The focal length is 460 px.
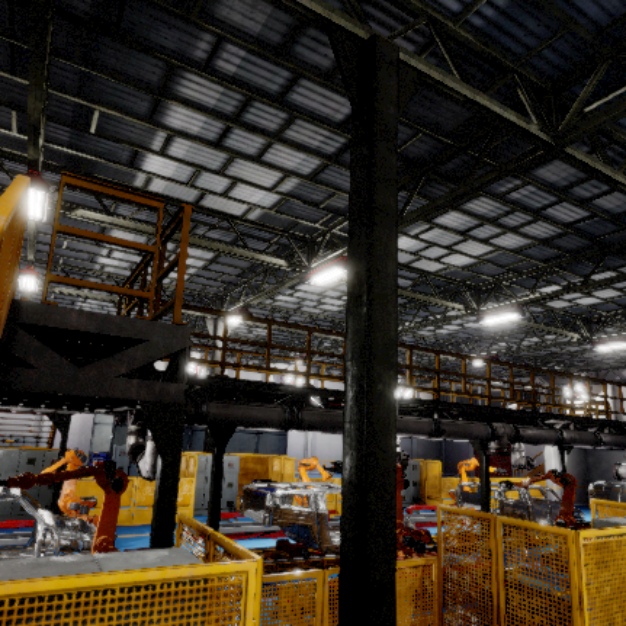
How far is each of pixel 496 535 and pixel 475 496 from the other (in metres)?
11.3

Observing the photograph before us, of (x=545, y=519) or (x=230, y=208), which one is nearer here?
(x=230, y=208)

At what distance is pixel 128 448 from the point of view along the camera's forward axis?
11620 mm

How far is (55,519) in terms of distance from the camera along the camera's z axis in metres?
9.28

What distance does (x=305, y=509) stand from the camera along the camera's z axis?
35.1 ft

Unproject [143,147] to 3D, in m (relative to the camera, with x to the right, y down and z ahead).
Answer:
(-3.77, -3.61, 10.25)

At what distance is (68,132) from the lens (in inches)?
388

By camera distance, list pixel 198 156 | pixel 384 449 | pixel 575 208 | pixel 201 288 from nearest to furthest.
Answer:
1. pixel 384 449
2. pixel 198 156
3. pixel 575 208
4. pixel 201 288

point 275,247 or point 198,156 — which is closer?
point 198,156

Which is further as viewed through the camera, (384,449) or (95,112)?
(95,112)

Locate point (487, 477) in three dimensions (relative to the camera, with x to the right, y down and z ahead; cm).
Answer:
(464, 445, 1255)

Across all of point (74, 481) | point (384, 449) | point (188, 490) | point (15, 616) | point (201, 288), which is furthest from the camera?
point (201, 288)

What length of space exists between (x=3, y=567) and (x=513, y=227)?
1387cm

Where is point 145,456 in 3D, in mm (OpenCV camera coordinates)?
(-2901, 2495, 7703)

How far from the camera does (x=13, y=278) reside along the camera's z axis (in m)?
3.76

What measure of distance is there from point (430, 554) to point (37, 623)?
9.10 meters

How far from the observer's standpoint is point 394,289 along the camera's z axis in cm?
532

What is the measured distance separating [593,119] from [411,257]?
8.53m

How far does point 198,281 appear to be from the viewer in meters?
19.2

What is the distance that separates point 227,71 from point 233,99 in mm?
670

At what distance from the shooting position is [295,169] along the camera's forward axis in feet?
36.2

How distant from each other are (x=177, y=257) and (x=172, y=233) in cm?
72

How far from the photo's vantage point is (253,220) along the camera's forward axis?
1361 centimetres
